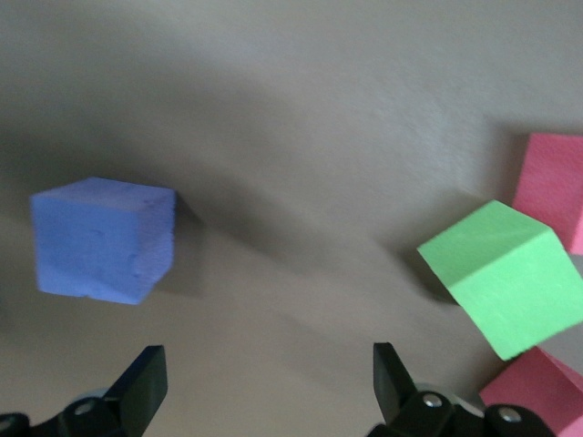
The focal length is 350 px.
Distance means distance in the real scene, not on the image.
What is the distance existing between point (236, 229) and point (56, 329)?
173mm

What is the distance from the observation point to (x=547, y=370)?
0.245 meters

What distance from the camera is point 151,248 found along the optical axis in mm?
215

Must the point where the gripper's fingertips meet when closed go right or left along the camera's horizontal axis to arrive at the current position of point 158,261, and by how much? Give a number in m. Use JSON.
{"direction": "left", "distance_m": 0.077}

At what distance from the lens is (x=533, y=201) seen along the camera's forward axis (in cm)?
21.5

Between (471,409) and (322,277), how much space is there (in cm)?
16.9

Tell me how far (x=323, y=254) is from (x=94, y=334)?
196 millimetres

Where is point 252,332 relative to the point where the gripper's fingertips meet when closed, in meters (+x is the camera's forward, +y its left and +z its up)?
(0.110, 0.021, -0.028)

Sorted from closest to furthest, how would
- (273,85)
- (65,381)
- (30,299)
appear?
(273,85) → (30,299) → (65,381)

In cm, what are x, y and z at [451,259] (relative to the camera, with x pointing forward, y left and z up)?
(21.2, -9.5, -2.4)

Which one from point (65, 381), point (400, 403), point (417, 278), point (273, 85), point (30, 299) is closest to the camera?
point (400, 403)

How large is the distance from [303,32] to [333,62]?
0.025 m

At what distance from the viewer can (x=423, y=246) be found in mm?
245

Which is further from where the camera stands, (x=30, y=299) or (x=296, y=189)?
(x=30, y=299)

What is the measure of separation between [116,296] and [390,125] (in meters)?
0.197

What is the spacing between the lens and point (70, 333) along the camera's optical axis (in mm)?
282

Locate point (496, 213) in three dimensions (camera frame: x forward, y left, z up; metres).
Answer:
(0.222, -0.129, 0.004)

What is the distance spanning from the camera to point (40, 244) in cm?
19.5

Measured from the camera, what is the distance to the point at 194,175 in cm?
24.1

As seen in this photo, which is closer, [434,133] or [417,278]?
[434,133]

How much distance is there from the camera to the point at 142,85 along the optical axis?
0.226 meters

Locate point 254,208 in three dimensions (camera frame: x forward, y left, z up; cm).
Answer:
(24.6, 2.7, 0.8)

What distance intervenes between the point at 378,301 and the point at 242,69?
0.612 ft

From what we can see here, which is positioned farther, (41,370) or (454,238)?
(41,370)

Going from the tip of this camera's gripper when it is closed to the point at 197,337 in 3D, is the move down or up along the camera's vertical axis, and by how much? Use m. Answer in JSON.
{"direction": "down", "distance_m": 0.033}

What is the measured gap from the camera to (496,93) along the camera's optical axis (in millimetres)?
218

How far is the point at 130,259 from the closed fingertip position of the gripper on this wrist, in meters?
0.094
